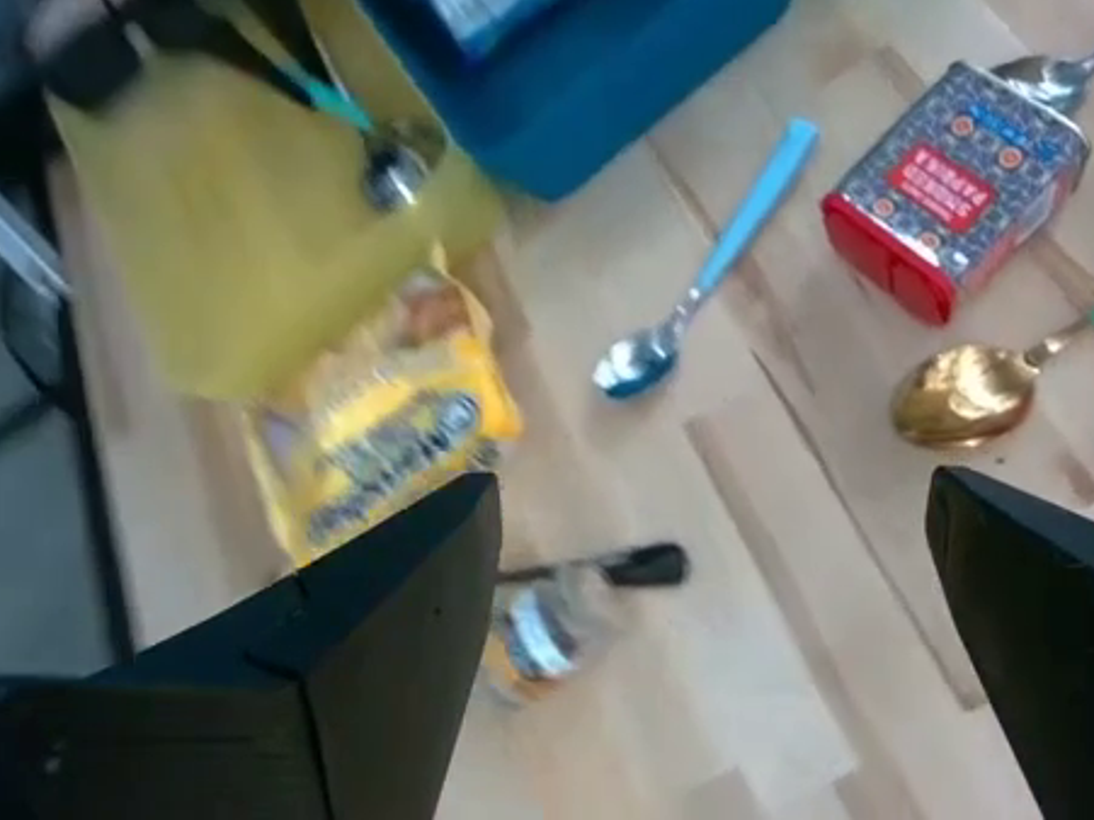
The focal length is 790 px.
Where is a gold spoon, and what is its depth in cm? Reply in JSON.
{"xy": [964, 396], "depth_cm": 29.6}
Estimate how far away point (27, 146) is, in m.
0.544
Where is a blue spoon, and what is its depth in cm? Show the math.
Pixel: (641, 357)
Edge pixels: (609, 397), (816, 139)
Size in the image = sqrt((816 - 609)^2 + (397 - 139)^2) = 331 px
Actual size: about 15.1 cm
Distance = focal length * actual size / size in the image = 790 * 15.1 / 331 = 36.0 cm
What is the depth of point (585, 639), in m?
0.315
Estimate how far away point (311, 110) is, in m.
0.484
